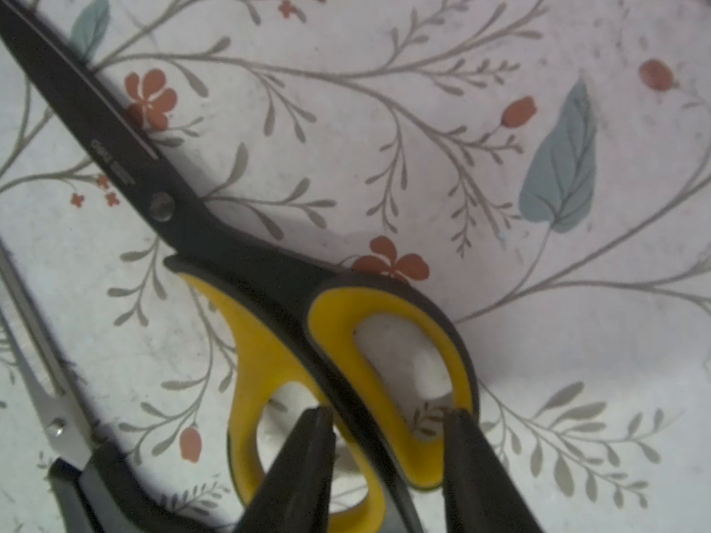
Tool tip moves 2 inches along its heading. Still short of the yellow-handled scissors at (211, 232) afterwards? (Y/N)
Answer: N
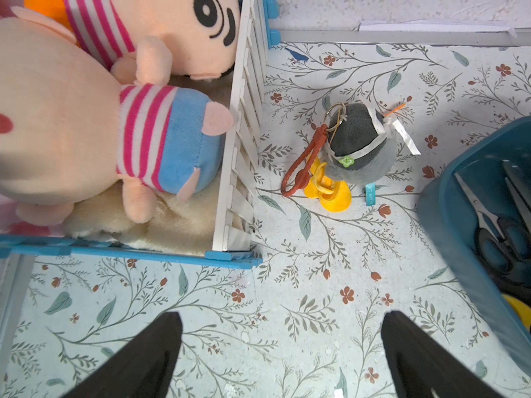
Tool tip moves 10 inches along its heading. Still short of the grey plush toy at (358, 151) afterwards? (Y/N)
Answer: N
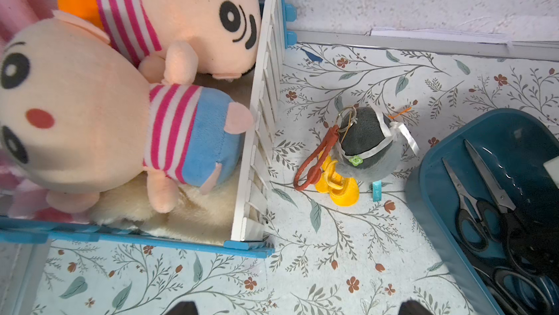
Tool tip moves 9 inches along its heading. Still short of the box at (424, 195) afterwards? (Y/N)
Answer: N
